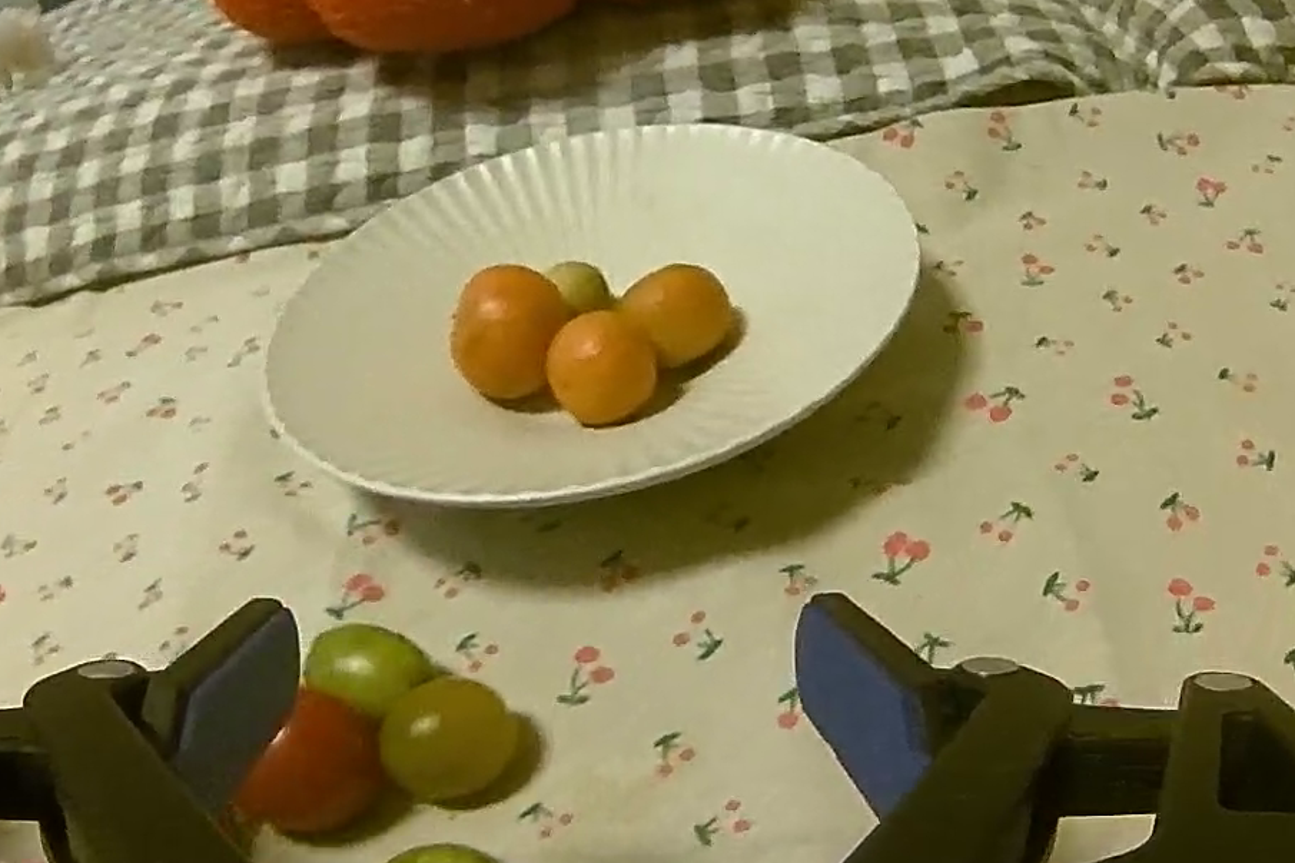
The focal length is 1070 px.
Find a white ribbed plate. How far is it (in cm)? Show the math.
Position in the image: (806, 239)
Edges: (268, 397), (917, 235)
Apparent span = sqrt((917 - 268)**2 + (397 - 235)**2) = 669 px
Actual span ~ 20.7 cm
Distance from the camera = focal length * actual span / apparent span = 1070 * 20.7 / 669 = 33.1 cm
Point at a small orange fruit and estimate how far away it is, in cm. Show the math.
Position in the image: (600, 361)
Edges: (562, 329), (642, 409)
Apparent span = sqrt((642 - 562)**2 + (409 - 329)**2) = 113 px
Actual span ~ 3.4 cm
Distance from the camera = focal length * actual span / apparent span = 1070 * 3.4 / 113 = 32.2 cm
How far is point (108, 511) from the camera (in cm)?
36.4
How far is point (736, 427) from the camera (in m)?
0.276
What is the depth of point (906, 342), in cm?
33.5
